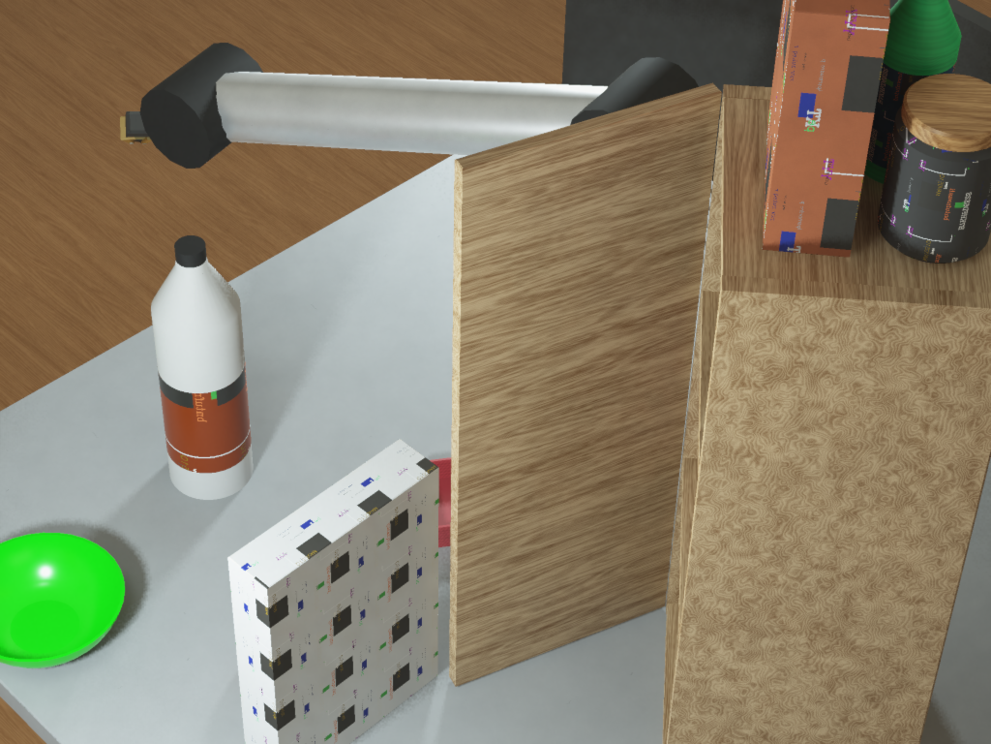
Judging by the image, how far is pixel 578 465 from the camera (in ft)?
6.71

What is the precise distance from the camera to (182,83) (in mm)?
2368

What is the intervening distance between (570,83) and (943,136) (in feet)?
4.33

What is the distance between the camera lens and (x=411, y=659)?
2.13m

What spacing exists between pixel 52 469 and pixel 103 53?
205.0 centimetres

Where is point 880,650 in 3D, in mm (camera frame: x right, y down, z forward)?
(325, 235, 1903)

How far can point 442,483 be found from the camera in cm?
237.2

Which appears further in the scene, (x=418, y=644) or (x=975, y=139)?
(x=418, y=644)

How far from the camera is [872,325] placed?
1652 millimetres

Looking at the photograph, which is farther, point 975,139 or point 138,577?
point 138,577

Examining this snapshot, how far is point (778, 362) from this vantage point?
5.530ft

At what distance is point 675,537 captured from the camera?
217.4 cm

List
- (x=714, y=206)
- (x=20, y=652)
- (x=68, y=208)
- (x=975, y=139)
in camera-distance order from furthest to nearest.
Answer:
(x=68, y=208) → (x=20, y=652) → (x=714, y=206) → (x=975, y=139)

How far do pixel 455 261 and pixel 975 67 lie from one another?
2.574 ft

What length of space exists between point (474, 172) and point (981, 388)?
0.42 metres

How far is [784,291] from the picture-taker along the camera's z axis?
1.64 meters

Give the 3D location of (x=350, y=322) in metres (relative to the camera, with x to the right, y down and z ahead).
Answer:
(-0.164, -0.057, 2.556)

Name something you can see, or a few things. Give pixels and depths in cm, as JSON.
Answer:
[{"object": "jar", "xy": [940, 170], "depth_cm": 160.3}, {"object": "bottle", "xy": [202, 376], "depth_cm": 223.0}]
